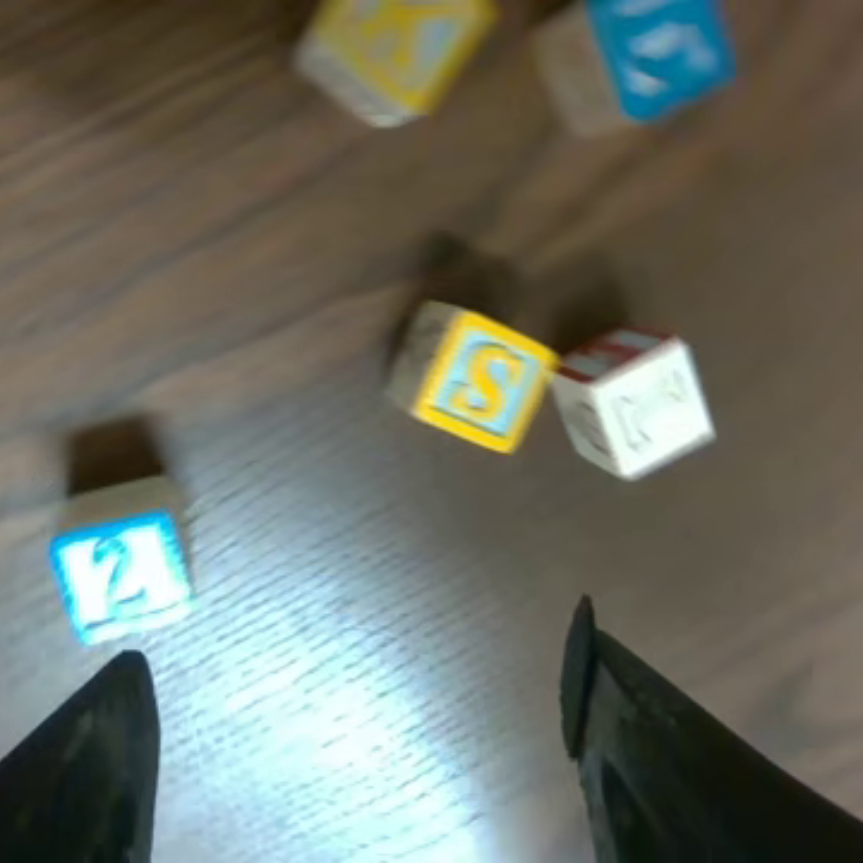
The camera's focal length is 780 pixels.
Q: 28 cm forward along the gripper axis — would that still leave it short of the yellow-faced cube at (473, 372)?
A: No
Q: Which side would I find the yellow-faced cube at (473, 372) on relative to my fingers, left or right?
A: Right
